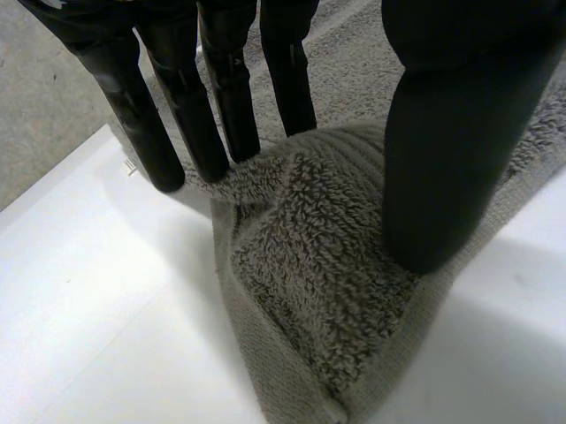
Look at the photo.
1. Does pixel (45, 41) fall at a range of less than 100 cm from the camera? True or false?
true
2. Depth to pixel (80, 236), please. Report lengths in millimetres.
About 354 mm.
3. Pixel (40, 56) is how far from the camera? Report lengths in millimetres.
About 541 mm from the camera.
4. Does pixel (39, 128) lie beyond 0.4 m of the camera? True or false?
true
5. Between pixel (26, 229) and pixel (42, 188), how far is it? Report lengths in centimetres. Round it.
The distance is about 12 cm.
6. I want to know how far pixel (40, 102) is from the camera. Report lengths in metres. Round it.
It's about 0.56 m away.
